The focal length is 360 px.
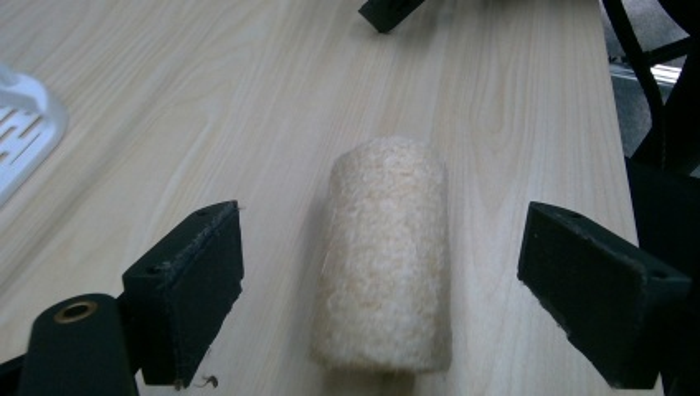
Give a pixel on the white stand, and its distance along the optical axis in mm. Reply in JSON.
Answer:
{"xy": [20, 124], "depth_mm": 197}

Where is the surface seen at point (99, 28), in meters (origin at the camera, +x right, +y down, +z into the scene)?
(-0.172, -0.116, 0.243)

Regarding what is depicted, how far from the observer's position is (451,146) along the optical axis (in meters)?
0.197

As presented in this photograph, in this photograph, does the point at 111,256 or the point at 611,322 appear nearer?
the point at 611,322

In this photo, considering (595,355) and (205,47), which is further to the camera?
(205,47)

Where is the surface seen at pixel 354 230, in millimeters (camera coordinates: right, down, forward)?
(1, 11, 121)

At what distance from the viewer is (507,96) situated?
0.218m

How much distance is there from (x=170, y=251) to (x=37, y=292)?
13.2cm

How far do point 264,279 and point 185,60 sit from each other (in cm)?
15.9

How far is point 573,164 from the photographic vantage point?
0.193 m

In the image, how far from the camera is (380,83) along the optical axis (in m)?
0.221

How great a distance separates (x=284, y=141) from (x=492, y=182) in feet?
0.370

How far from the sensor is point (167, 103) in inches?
8.25

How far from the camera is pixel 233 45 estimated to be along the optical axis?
9.37 inches

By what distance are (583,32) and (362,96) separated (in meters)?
0.171

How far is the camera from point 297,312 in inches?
5.92

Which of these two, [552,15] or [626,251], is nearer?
[626,251]

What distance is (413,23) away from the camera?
0.252m
